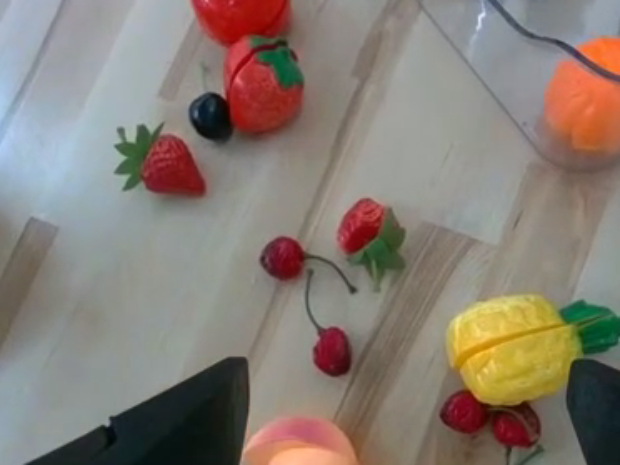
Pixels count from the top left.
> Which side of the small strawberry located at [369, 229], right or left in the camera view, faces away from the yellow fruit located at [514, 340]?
Left.
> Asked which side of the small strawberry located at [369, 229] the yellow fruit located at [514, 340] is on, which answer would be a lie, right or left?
Left.
